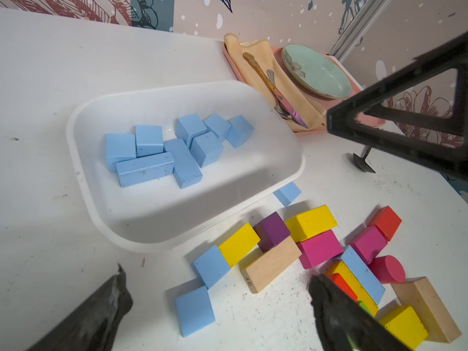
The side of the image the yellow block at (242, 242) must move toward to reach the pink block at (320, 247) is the right.
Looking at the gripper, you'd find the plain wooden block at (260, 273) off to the right in this shot.
